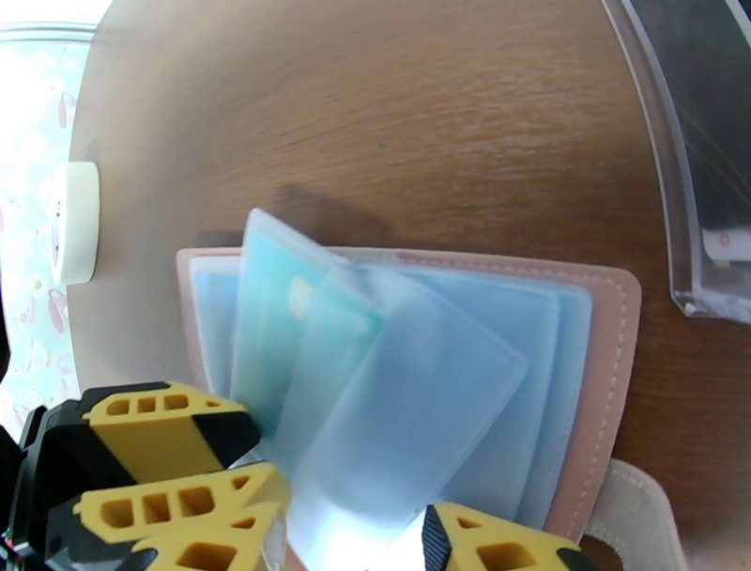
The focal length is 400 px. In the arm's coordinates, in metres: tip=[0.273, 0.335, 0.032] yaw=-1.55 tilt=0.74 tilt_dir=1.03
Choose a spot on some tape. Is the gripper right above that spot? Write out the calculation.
Tape: pixel (74, 179)
Spot straight below the gripper: (410, 483)
Gap right in the picture: about -0.297 m
Gap up in the picture: about 0.144 m
Picture right, in the arm's axes = (cos(yaw), sin(yaw)) = (cos(-1.55), sin(-1.55)) = (0.021, -1.000)
Picture up, in the arm's axes = (-sin(yaw), cos(yaw)) = (1.000, 0.021)
Move = gap right * picture right + gap up * picture up = -0.297 * (0.021, -1.000) + 0.144 * (1.000, 0.021) = (0.138, 0.300) m
New position = tip + move = (0.273, 0.335) + (0.138, 0.300) = (0.411, 0.635) m
Length of the move = sqrt(0.138^2 + 0.300^2) = 0.330 m
Lined up (within 0.02 m)? 0.330 >= 0.02, so no
